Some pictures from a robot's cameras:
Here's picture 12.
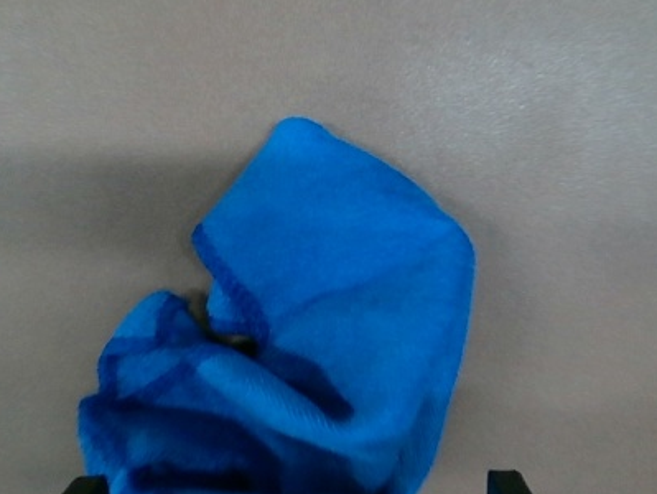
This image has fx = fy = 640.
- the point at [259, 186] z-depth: 195 millimetres.
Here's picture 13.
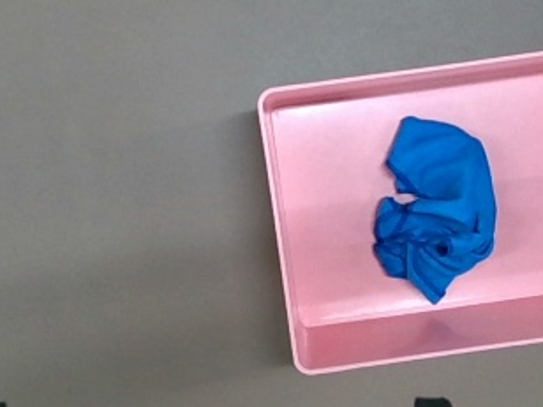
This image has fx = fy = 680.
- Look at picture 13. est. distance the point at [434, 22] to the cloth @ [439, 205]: 177 millimetres.
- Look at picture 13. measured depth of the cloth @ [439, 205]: 623 millimetres.
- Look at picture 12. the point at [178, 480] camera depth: 170 millimetres.
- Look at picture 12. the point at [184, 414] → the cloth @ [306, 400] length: 35 millimetres.
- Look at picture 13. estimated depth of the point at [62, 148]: 658 millimetres.
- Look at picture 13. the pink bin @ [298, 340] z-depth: 613 millimetres.
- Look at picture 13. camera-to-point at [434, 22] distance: 647 millimetres.
